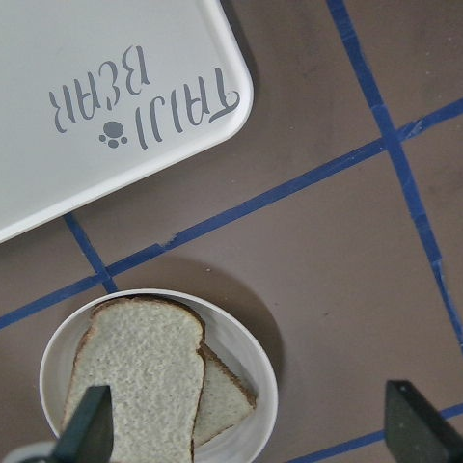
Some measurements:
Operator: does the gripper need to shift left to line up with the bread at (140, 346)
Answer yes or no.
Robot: yes
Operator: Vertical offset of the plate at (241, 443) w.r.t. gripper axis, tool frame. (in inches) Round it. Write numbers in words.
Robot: down six inches
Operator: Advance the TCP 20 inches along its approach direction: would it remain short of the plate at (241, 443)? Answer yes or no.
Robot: no
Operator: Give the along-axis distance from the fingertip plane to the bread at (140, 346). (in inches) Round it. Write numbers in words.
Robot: seven inches
